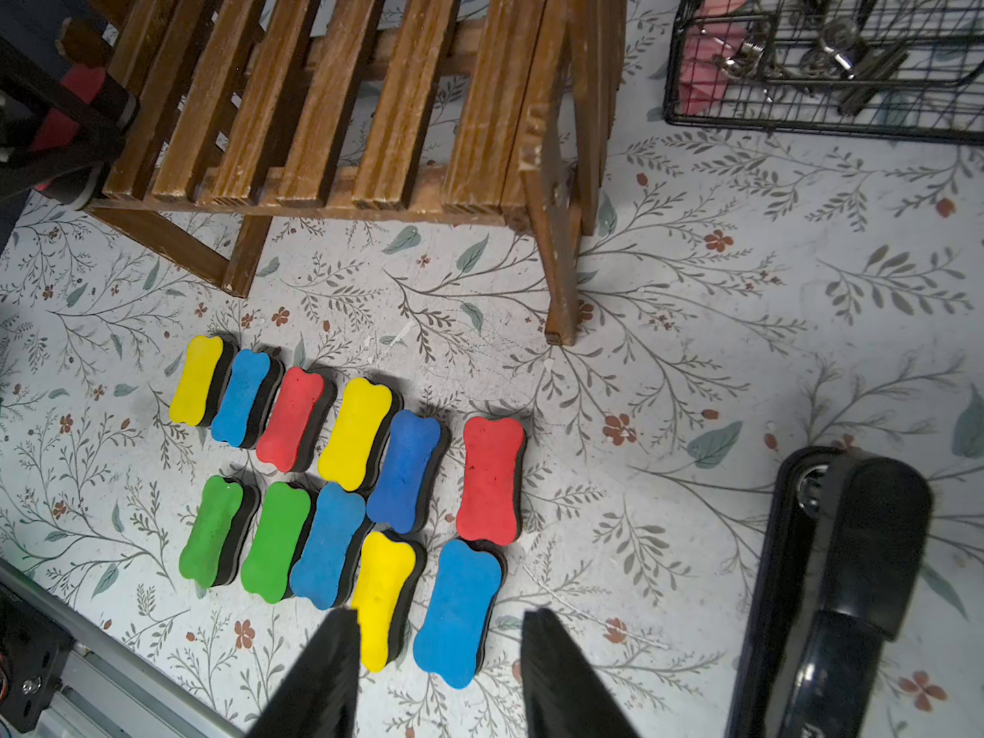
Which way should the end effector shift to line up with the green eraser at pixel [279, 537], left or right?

left

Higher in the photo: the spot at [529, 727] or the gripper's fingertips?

the gripper's fingertips

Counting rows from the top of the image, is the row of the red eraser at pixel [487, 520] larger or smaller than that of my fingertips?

smaller

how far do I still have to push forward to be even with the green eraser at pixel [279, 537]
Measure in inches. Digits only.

6.6

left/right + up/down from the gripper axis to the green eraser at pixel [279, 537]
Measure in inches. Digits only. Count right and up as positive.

(-4.6, -5.6)

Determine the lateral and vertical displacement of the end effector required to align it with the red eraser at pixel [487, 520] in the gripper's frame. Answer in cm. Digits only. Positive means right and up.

(+2.5, -9.9)

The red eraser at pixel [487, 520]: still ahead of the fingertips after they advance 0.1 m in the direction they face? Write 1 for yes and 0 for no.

1

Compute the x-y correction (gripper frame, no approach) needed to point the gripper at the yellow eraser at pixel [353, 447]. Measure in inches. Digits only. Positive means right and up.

(-2.6, -3.5)

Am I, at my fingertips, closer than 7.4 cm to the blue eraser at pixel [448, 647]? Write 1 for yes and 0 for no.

0

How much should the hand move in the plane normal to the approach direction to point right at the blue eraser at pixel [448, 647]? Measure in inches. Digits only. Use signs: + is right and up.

(+0.1, -6.1)

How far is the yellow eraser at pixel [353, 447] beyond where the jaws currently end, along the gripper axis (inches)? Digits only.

7.6

